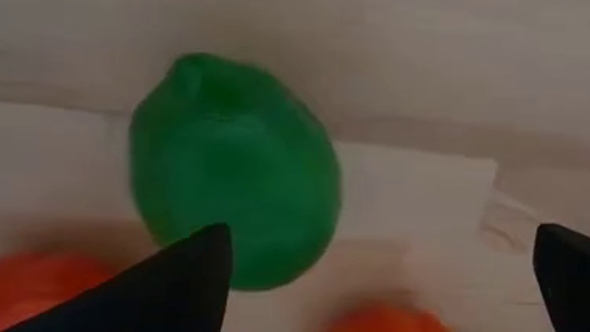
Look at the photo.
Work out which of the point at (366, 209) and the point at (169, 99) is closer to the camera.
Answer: the point at (169, 99)
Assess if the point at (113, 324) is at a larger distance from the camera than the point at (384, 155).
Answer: no
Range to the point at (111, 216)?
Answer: approx. 8.8 inches
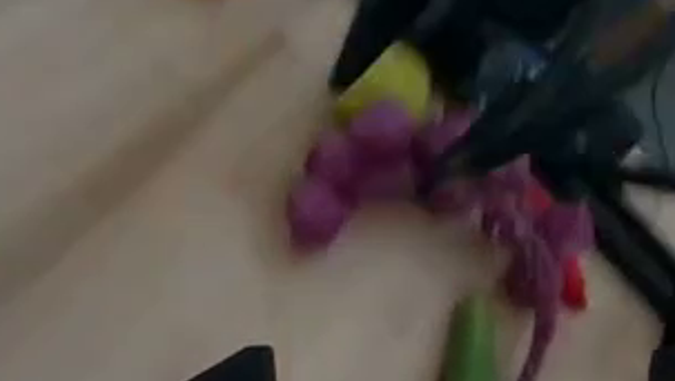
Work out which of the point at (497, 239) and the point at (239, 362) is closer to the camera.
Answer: the point at (239, 362)
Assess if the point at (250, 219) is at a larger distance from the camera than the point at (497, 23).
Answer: yes
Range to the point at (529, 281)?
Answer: approx. 23.5 inches
